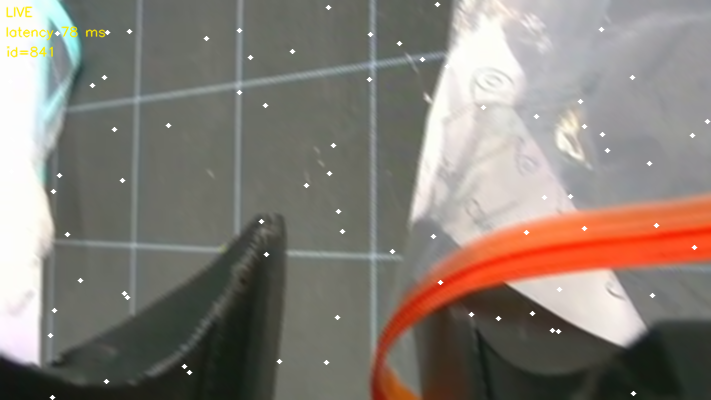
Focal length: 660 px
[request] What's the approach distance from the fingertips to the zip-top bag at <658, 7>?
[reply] 6.0 inches from the fingertips.
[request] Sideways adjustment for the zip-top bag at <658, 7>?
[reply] About 5.4 inches to the right.
